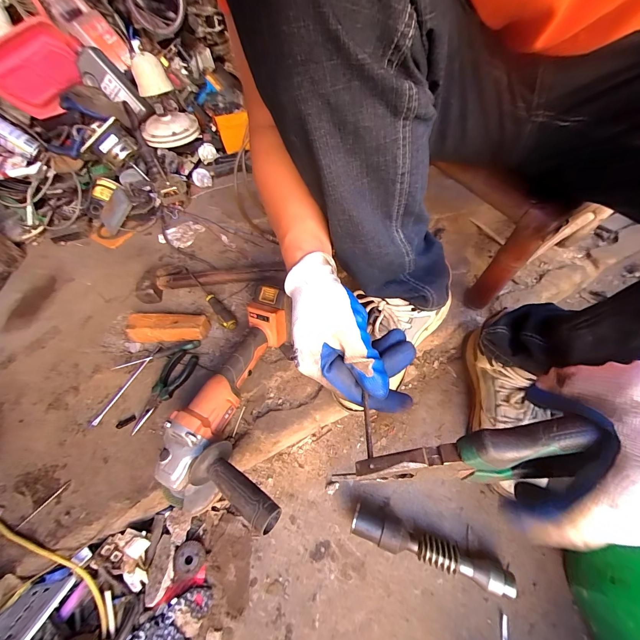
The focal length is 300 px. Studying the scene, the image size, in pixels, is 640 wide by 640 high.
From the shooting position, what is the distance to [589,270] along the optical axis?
580 millimetres

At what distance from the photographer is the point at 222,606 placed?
1.384 ft

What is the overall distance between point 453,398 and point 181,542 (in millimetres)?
500

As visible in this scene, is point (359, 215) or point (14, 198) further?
point (14, 198)

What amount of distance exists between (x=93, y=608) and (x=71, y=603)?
0.109ft

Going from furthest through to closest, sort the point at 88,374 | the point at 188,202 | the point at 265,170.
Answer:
the point at 188,202 → the point at 88,374 → the point at 265,170

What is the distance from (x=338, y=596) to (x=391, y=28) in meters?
0.598

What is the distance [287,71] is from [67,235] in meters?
0.940

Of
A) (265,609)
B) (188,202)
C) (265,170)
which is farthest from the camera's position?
(188,202)

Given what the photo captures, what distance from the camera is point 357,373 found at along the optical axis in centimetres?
24.3

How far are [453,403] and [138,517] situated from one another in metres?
0.547

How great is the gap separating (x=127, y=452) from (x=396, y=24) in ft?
2.035

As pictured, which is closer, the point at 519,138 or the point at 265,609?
the point at 519,138

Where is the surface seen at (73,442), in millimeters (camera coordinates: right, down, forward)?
(-427, 211, 517)

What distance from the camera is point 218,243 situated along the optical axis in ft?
2.553

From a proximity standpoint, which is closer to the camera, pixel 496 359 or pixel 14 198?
pixel 496 359

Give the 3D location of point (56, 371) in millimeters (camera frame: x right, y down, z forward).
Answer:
(-530, 105, 602)

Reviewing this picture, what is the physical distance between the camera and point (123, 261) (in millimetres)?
777

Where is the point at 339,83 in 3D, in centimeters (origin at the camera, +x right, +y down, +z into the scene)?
(1.2, -15.1, 19.0)

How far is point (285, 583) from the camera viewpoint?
42.6 cm

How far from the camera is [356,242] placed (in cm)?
29.6

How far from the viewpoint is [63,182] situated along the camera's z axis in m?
0.884

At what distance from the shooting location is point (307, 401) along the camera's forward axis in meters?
0.506
